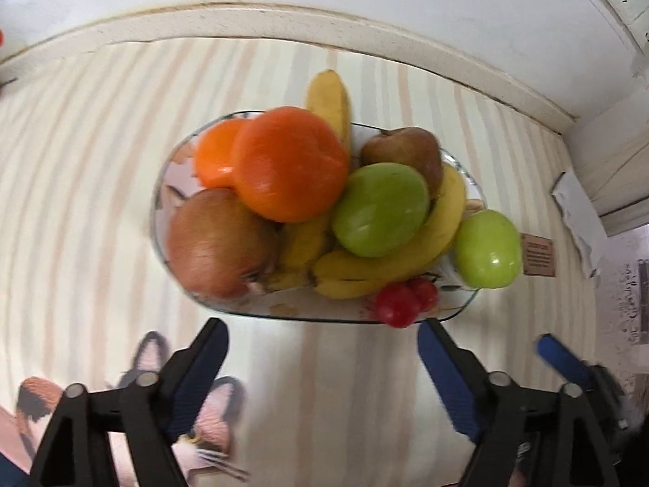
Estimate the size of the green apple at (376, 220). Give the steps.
Real size ≈ 6.1 cm
Endpoints: (360, 257), (403, 164)
Size in pixels = √((403 − 360)² + (257 − 164)²) = 102 px
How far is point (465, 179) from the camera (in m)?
0.236
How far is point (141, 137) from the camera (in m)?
0.217
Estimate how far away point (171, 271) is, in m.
0.145
